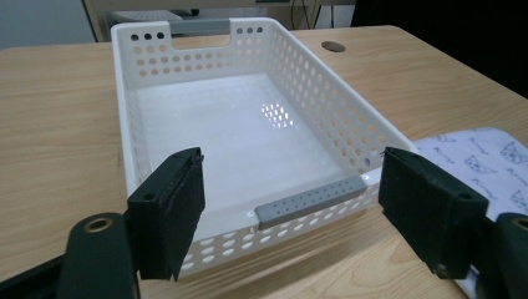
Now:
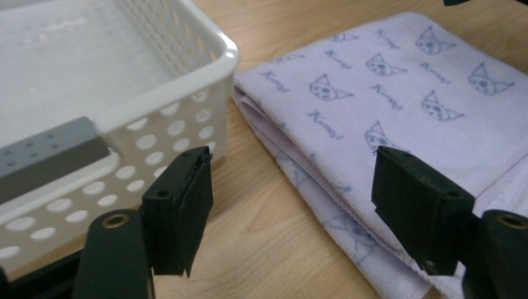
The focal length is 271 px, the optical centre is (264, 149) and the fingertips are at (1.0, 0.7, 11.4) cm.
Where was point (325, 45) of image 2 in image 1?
[432, 143]
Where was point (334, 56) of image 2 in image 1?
[440, 152]
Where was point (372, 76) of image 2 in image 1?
[471, 172]
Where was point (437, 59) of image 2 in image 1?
[519, 167]
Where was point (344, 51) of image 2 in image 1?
[447, 149]
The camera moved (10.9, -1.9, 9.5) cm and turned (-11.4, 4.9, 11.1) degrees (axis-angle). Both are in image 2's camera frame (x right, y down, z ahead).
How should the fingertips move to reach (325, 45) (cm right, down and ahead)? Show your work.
Match in image 1: (432, 143)
Lens distortion: small
Without the rotation = (432, 143) rotated by (11.4, -4.9, -11.1) degrees = (397, 60)
Disparity in x = 397 − 325 = 72 px
Pixels from centre = 397 − 264 = 133 px
Depth = (focal length × move right − pixels from centre × move ahead) / disparity = (271 × 10.9 − 133 × 9.5) / 72 = (2953.9 − 1263.5) / 72 = 1690.4 / 72 = 23.5 cm
Right of the camera = (x − centre x) × depth / focal length = (325 − 264) × 23.5 / 271 = 5.3 cm
Down from the camera = (y − centre y) × depth / focal length = (45 − 149) × 23.5 / 271 = -9.0 cm
Offset = (right, down, depth) − fingertips = (5.3, -9.0, 23.5) − (1.0, 0.7, 11.4) = (4.3, -9.7, 12.1) cm
Would the fingertips close on that exact spot? no
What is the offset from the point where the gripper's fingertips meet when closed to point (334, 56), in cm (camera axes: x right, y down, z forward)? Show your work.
Match in image 1: (440, 152)
Lens distortion: small
Without the rotation = (440, 152) rotated by (11.4, -4.9, -11.1) degrees = (406, 68)
Disparity in x = 406 − 334 = 72 px
Pixels from centre = 406 − 264 = 142 px
Depth = (focal length × move right − pixels from centre × move ahead) / disparity = (271 × 10.9 − 142 × 9.5) / 72 = (2953.9 − 1349) / 72 = 1604.9 / 72 = 22.3 cm
Right of the camera = (x − centre x) × depth / focal length = (334 − 264) × 22.3 / 271 = 5.8 cm
Down from the camera = (y − centre y) × depth / focal length = (56 − 149) × 22.3 / 271 = -7.7 cm
Offset = (right, down, depth) − fingertips = (5.8, -7.7, 22.3) − (1.0, 0.7, 11.4) = (4.8, -8.4, 10.9) cm
Would the fingertips close on that exact spot? no
